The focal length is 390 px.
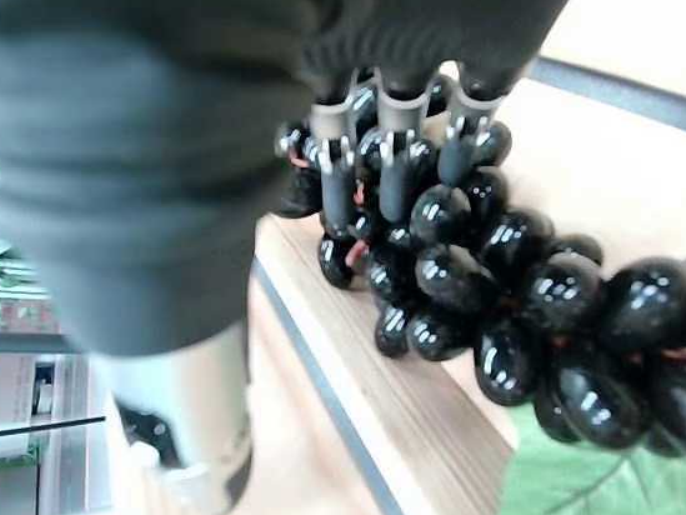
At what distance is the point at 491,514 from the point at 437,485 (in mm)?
19

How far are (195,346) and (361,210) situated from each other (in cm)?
10.2

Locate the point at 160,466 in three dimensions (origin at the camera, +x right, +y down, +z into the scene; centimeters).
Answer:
(-3.7, 4.3, 7.7)

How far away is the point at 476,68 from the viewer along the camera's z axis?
89 mm

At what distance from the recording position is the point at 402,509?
0.434 ft

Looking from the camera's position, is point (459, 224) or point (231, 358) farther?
point (459, 224)

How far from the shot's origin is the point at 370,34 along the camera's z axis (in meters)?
0.069

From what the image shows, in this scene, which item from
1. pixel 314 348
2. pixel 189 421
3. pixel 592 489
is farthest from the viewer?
pixel 314 348

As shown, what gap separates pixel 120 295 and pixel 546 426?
0.111 metres

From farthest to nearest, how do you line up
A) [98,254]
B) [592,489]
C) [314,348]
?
1. [314,348]
2. [592,489]
3. [98,254]

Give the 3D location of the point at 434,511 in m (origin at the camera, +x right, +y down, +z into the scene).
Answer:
(0.029, 0.081, 0.119)

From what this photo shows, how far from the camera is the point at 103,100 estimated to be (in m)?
0.043

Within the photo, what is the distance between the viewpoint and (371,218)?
0.512 ft

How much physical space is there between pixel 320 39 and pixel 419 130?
2.79 inches

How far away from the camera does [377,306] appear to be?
15.4 centimetres

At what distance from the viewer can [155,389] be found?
0.070 metres

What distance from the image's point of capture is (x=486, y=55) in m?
0.082

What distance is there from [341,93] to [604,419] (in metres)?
0.106

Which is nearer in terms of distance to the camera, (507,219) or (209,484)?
(209,484)

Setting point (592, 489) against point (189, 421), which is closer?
point (189, 421)

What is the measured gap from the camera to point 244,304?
72 mm

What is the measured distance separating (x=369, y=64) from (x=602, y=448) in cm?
10.4

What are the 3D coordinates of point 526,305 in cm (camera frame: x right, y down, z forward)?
(4.9, 1.3, 10.4)
